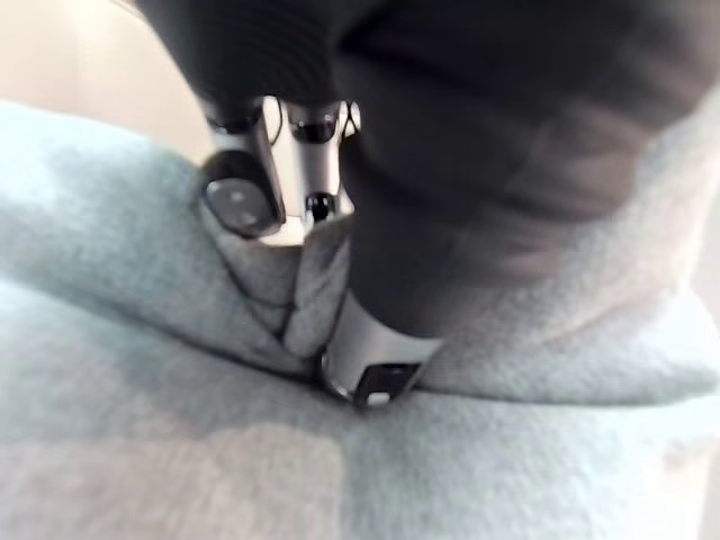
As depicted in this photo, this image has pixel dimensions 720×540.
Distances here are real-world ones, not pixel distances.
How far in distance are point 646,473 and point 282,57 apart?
0.107m

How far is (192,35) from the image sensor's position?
6.0cm

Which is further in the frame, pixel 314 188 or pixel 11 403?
pixel 314 188

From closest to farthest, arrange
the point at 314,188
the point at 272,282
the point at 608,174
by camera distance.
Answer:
the point at 608,174 → the point at 272,282 → the point at 314,188

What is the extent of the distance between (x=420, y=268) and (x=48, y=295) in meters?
0.089

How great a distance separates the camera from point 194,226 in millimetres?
100

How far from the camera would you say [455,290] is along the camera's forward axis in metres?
0.067

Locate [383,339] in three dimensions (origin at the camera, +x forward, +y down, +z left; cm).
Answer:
(7.8, 1.3, -0.3)

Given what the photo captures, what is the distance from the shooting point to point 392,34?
42mm

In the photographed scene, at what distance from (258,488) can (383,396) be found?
3.6cm

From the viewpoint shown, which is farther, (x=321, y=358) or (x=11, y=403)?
(x=321, y=358)

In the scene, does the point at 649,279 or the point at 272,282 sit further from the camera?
the point at 272,282

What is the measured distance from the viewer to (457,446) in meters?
0.081

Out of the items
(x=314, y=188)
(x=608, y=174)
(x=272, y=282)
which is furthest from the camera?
(x=314, y=188)

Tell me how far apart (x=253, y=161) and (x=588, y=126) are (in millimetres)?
89

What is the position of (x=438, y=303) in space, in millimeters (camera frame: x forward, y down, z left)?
(70, 5, -14)

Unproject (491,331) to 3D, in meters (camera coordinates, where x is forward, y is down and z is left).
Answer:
(0.080, 0.012, -0.029)

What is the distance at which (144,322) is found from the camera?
90 millimetres

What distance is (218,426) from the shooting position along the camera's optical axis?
80 mm

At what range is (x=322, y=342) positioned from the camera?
9.5 centimetres

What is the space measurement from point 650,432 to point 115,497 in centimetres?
10.8

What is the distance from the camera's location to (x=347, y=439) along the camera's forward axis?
3.52 inches
